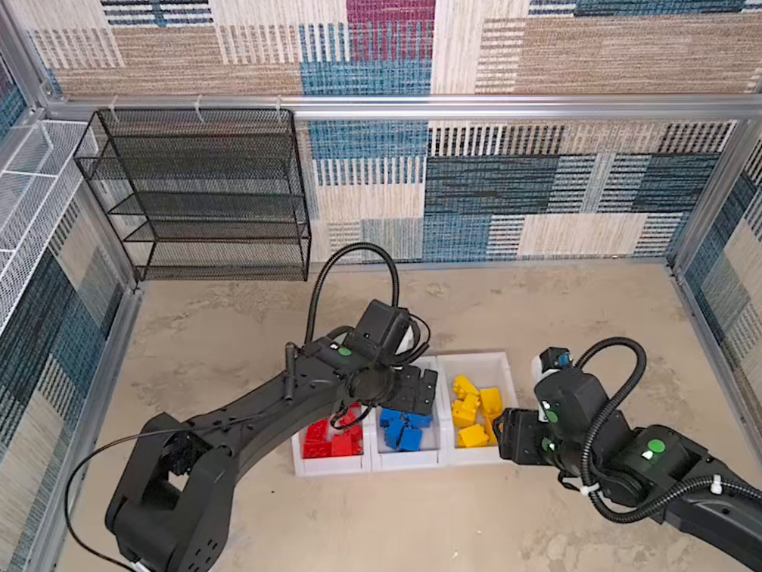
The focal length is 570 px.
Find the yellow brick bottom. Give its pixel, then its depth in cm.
(471, 437), 93.0 cm
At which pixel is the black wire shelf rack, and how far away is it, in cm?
(191, 195), 111.8 cm
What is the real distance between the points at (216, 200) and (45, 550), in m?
0.673
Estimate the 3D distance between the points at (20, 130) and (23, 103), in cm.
5.9
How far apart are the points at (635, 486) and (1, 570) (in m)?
0.884
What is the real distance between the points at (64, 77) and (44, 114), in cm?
6.7
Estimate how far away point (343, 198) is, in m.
1.139
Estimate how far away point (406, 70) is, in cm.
93.2
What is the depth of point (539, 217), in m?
1.185
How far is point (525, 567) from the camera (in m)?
0.842
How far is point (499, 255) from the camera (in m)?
1.259
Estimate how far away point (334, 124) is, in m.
1.010
